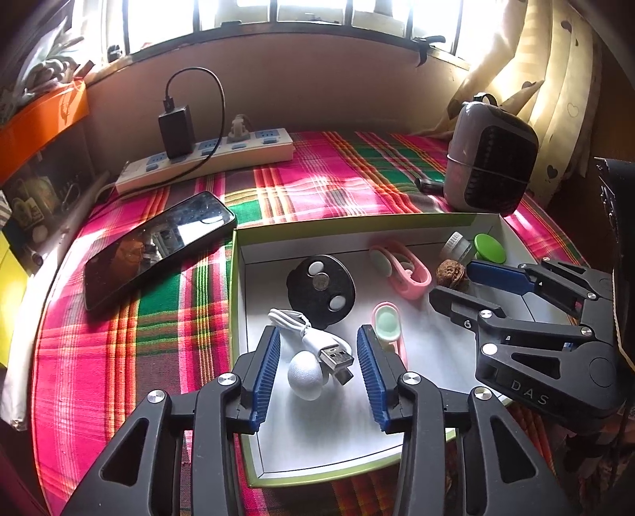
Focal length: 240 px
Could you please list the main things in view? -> Phone, power strip, charger, shallow box of small items, USB cable, checked cloth, robot grippers, curtain.
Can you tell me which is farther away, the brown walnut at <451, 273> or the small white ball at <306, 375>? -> The more distant is the brown walnut.
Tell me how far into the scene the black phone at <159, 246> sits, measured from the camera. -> It's 176 mm away.
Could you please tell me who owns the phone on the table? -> Can't tell from the photo.
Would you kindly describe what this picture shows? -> Black robot grippers with blue pads reach towards a shallow box of small items on a table with a colourful checked cloth, with a phone and a power strip nearby and a window behind.
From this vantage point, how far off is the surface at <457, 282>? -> The surface at <457, 282> sits about 150 mm away.
